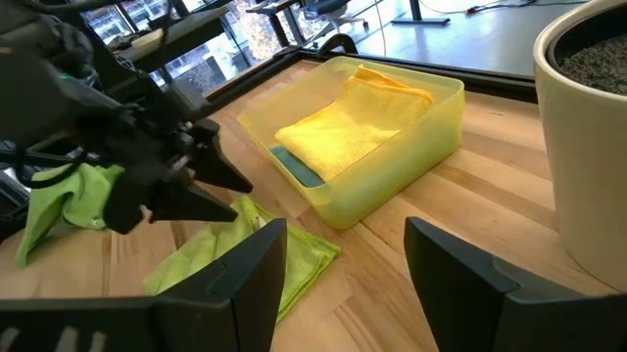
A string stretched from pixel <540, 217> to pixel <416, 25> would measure 127.0 in.
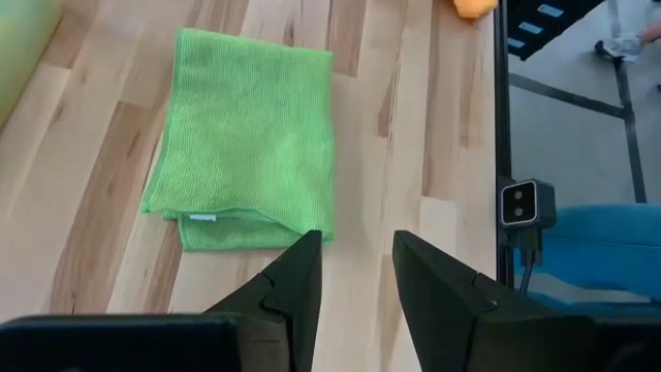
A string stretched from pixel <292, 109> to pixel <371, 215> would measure 5.4 in.
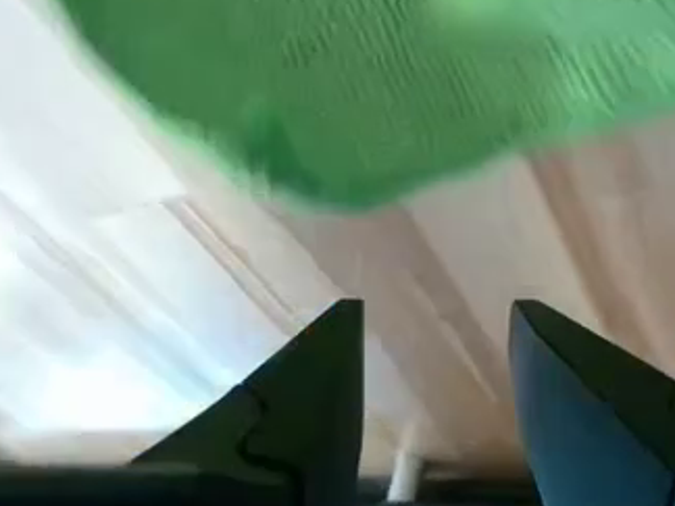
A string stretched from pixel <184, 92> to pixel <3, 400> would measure 10.4 in.
